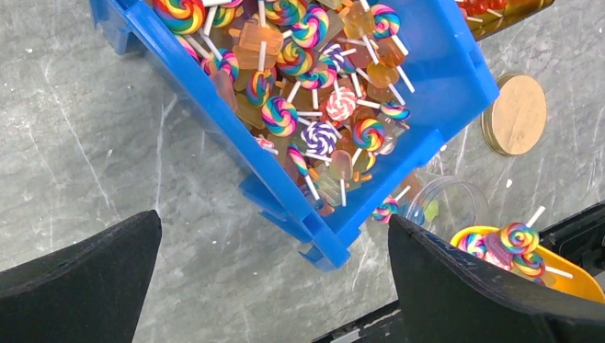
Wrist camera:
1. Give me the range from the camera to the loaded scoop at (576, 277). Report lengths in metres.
The camera is 0.311 metres from the loaded scoop at (576, 277).
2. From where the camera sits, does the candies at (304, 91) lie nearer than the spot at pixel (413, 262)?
nope
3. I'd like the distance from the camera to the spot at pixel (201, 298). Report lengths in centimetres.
The spot at pixel (201, 298) sits about 30.2 centimetres away.
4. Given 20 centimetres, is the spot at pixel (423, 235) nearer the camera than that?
yep
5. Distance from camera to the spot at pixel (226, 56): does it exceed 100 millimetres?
yep
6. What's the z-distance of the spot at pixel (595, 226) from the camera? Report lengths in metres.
It's roughly 0.502 metres from the lens.
